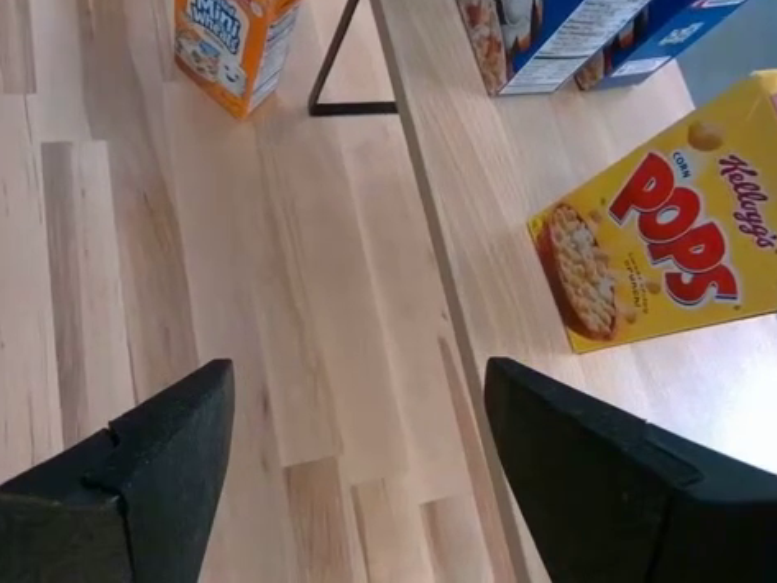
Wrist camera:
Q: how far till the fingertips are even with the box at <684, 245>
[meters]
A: The box at <684, 245>: 0.092 m.
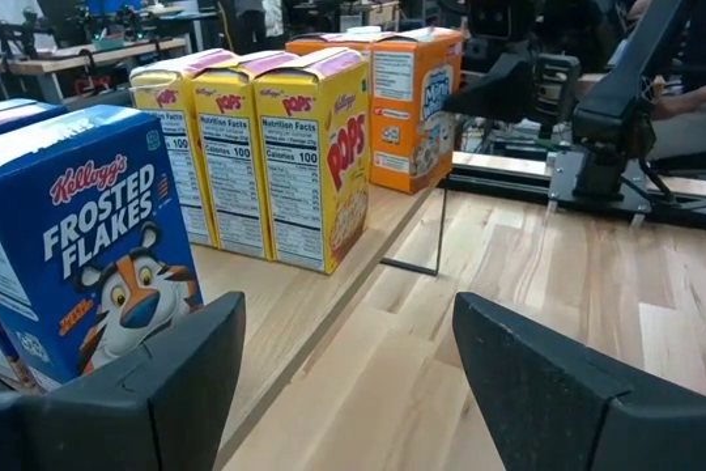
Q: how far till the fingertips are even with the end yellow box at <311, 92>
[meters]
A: The end yellow box at <311, 92>: 0.135 m.
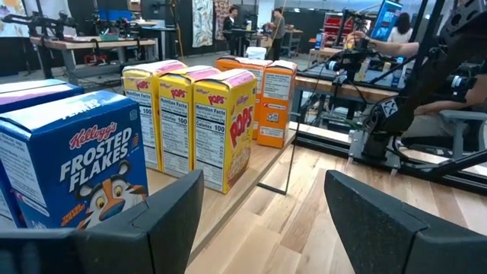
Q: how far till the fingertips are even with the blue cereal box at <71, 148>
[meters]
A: The blue cereal box at <71, 148>: 0.034 m.
